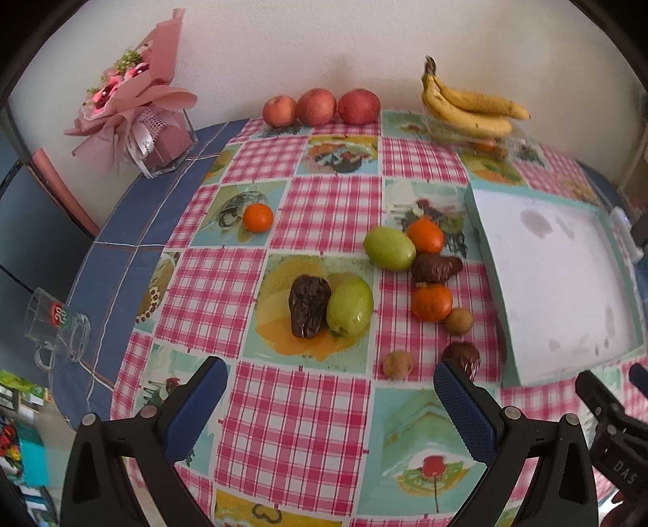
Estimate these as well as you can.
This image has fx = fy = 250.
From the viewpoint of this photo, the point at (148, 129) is 27.1cm away.
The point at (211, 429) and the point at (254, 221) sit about 21.6cm from each other.
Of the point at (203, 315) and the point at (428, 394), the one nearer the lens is the point at (428, 394).
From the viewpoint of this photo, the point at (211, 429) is 17.8cm away.
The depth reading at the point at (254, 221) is 25.8cm.
